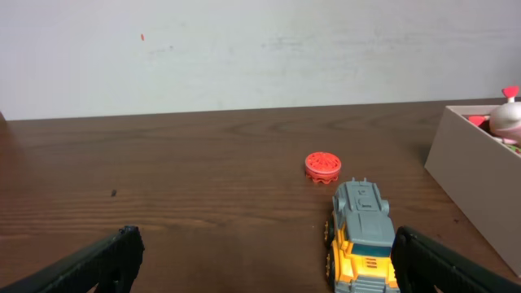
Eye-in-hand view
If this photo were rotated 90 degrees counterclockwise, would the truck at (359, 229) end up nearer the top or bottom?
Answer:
top
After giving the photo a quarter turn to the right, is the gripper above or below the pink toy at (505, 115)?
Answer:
above
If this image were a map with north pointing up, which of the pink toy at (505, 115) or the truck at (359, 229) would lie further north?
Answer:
the pink toy
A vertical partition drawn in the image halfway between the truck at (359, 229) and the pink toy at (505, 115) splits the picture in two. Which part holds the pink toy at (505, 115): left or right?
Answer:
right
